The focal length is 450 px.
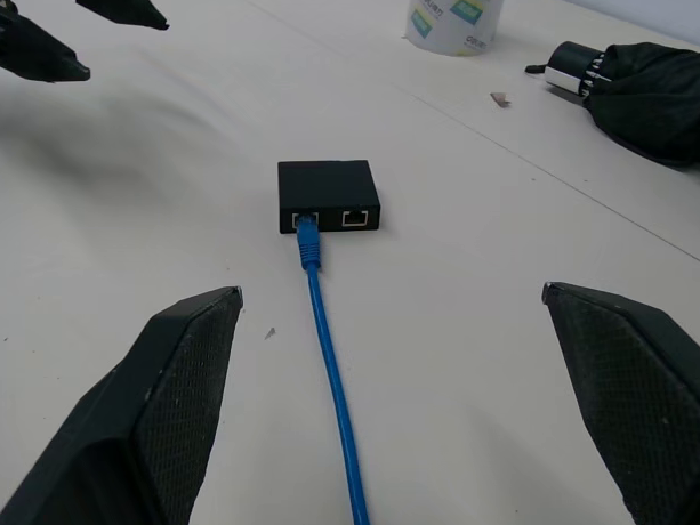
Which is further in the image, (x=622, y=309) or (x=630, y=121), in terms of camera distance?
(x=630, y=121)

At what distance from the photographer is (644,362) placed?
0.069 meters

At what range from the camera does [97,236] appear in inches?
9.62

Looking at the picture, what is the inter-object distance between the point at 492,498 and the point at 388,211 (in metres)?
0.165

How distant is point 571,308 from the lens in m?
0.093

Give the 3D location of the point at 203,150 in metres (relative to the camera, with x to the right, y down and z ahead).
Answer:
(-0.100, -0.077, 0.308)

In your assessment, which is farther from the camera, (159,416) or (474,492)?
(474,492)

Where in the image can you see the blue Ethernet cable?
(336,385)

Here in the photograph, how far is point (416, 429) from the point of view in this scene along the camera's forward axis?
0.183 meters

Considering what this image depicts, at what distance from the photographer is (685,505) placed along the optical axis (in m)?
0.061

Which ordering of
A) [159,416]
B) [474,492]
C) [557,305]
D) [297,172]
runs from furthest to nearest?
1. [297,172]
2. [474,492]
3. [557,305]
4. [159,416]

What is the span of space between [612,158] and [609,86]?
2.60 inches

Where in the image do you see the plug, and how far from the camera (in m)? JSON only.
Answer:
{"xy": [308, 243], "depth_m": 0.238}

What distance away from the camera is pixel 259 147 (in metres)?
0.316

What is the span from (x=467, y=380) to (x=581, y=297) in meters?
0.119

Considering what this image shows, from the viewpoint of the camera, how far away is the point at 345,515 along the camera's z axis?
0.159 m

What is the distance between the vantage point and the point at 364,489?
166 mm

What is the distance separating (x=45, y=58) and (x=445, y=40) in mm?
357

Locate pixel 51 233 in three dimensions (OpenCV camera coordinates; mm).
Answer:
(-162, -16, 243)
